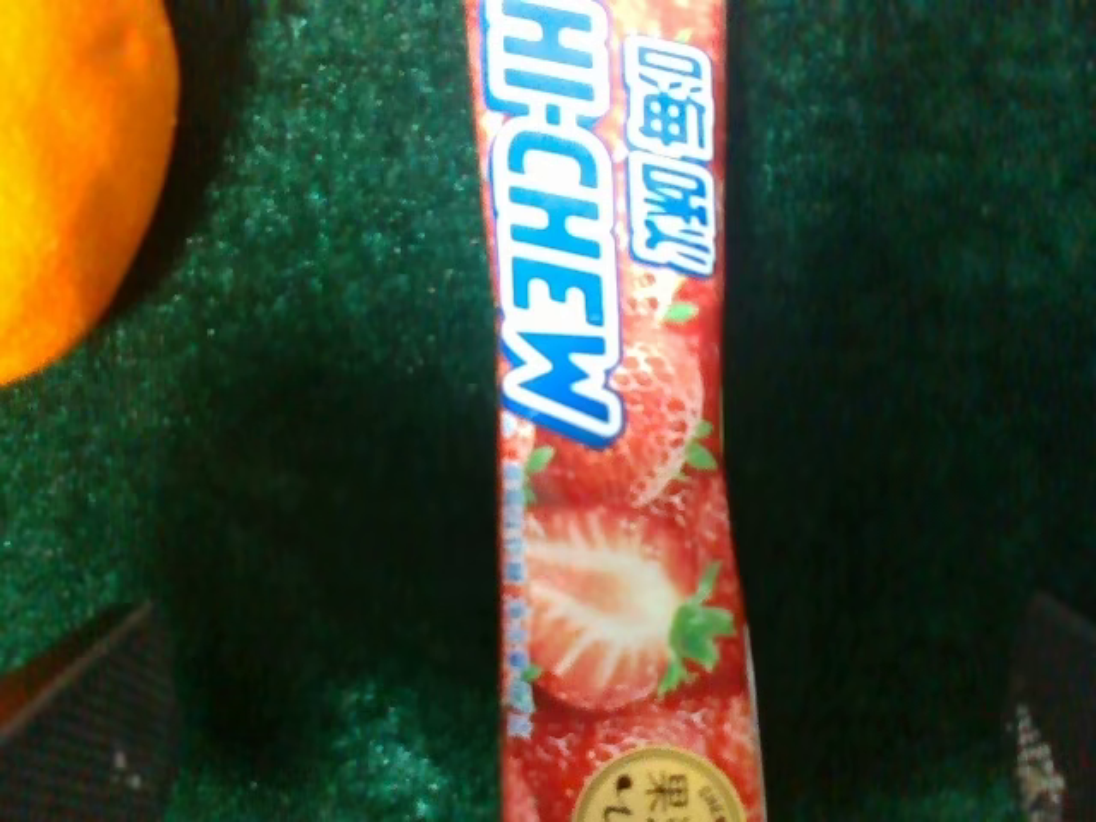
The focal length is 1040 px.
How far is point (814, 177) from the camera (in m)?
0.133
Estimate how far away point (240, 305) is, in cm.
13.9
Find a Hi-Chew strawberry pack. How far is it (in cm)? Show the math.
Position in the image: (600, 95)
Endpoints: (501, 416), (722, 406)
Size in pixels = √((722 - 501)² + (416 - 406)²) = 221 px
Real size ≈ 2.5 cm
Depth = focal length · real size / size in pixels = 1040 · 2.5 / 221 = 11.8 cm
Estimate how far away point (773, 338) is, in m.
0.133
